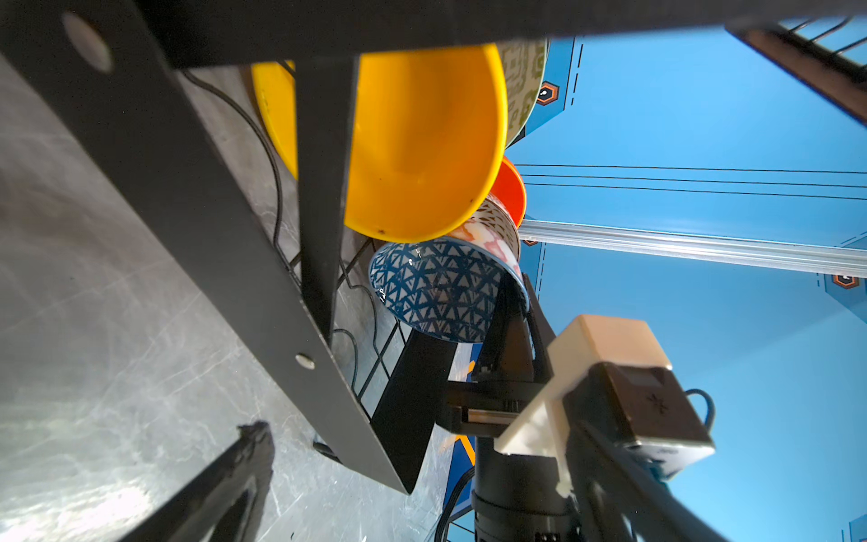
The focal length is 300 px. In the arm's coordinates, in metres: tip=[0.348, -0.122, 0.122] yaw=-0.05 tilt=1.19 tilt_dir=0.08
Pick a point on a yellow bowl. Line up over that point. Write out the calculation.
Yellow bowl: at (417, 209)
Spot straight below the gripper: (183, 358)
Gap right in the picture ≈ 0.080 m
Gap up in the picture ≈ 0.053 m
Picture right, in the arm's axes = (cos(yaw), sin(yaw)) = (cos(-0.05), sin(-0.05)) = (0.999, -0.050)
Picture up, in the arm's axes = (-sin(yaw), cos(yaw)) = (0.050, 0.999)
Move = gap right × picture right + gap up × picture up = 0.080 × (0.999, -0.050) + 0.053 × (0.050, 0.999) = (0.083, 0.049) m
New position = tip + move = (0.348, -0.122) + (0.083, 0.049) = (0.431, -0.073) m
Length of the move = √(0.083² + 0.049²) = 0.096 m
Lined up to begin with (within 0.02 m)? 0.096 ≥ 0.02, so no
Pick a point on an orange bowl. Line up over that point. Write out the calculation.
Orange bowl: at (510, 190)
Spot straight below the gripper: (183, 358)
Gap right in the picture ≈ 0.247 m
Gap up in the picture ≈ 0.045 m
Picture right, in the arm's axes = (cos(yaw), sin(yaw)) = (cos(-0.05), sin(-0.05)) = (0.999, -0.050)
Picture up, in the arm's axes = (-sin(yaw), cos(yaw)) = (0.050, 0.999)
Move = gap right × picture right + gap up × picture up = 0.247 × (0.999, -0.050) + 0.045 × (0.050, 0.999) = (0.249, 0.033) m
New position = tip + move = (0.348, -0.122) + (0.249, 0.033) = (0.597, -0.089) m
Length of the move = √(0.249² + 0.033²) = 0.251 m
Lined up to begin with (within 0.02 m)? 0.251 ≥ 0.02, so no
